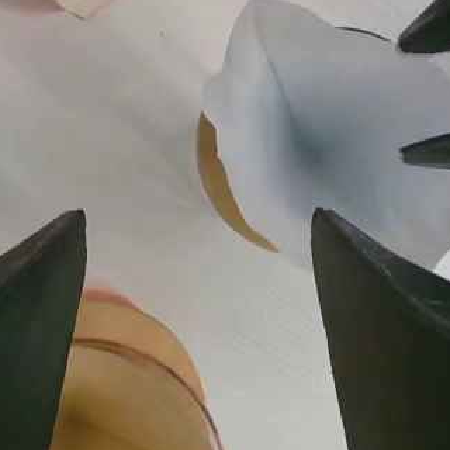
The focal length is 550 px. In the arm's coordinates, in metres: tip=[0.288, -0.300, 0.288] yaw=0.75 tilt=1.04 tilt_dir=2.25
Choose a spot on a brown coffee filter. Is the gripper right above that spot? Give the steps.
Brown coffee filter: pixel (214, 176)
Going straight down, the gripper lands at: (156, 234)
Gap right in the image ≈ 0.024 m
Gap up in the image ≈ 0.028 m
Image right, in the arm's axes = (cos(yaw), sin(yaw)) = (cos(0.75), sin(0.75)) = (0.732, 0.682)
Image up, in the arm's axes = (-sin(yaw), cos(yaw)) = (-0.682, 0.732)
Move = gap right × image right + gap up × image up = 0.024 × (0.732, 0.682) + 0.028 × (-0.682, 0.732) = (-0.002, 0.037) m
Goal = tip + move = (0.288, -0.300) + (-0.002, 0.037) = (0.286, -0.263) m
Distance to move = √((-0.002)² + 0.037²) = 0.037 m
Lined up (within 0.02 m)? 0.037 ≥ 0.02, so no
